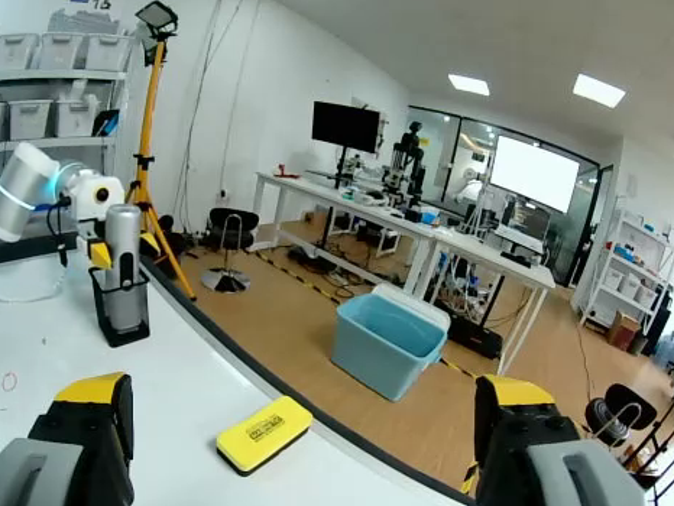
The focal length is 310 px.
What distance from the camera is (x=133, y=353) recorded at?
1.124ft

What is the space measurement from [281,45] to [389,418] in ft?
11.32

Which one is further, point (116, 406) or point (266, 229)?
point (266, 229)

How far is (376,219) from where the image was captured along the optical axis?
6.195 feet

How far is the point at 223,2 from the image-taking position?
1953 millimetres

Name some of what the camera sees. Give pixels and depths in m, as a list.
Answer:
- eraser [263, 431]: 0.277 m
- probe [125, 249]: 0.316 m

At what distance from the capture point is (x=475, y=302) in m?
2.59

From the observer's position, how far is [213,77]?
7.461 ft

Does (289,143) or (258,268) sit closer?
(258,268)

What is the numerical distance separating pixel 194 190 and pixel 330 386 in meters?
2.16

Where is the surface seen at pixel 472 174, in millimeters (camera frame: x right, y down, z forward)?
(1309, -740, 2653)

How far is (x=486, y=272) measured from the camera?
3.47m

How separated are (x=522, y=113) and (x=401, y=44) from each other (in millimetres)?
2680

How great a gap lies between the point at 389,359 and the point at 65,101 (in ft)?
7.34

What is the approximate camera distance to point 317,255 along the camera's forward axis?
9.449 feet

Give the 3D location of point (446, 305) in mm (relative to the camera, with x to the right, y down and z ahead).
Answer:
(939, 448, 2469)

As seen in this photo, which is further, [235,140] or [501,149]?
[235,140]

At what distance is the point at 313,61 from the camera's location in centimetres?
317.2
